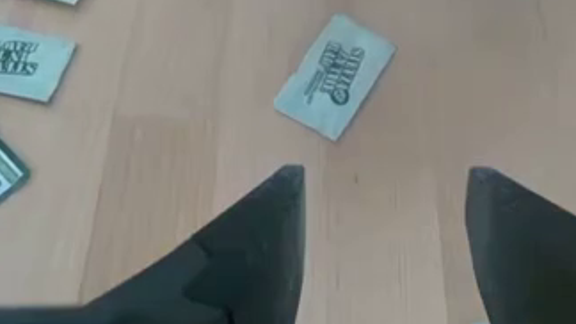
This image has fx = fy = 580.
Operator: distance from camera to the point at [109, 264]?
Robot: 23.4 centimeters.
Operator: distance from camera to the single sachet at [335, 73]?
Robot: 27.1 centimeters.
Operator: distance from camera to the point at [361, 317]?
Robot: 22.8 centimeters.
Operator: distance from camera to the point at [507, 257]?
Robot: 8.5 centimeters.
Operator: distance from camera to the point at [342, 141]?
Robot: 25.7 centimeters.
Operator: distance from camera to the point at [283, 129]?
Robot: 25.9 centimeters.
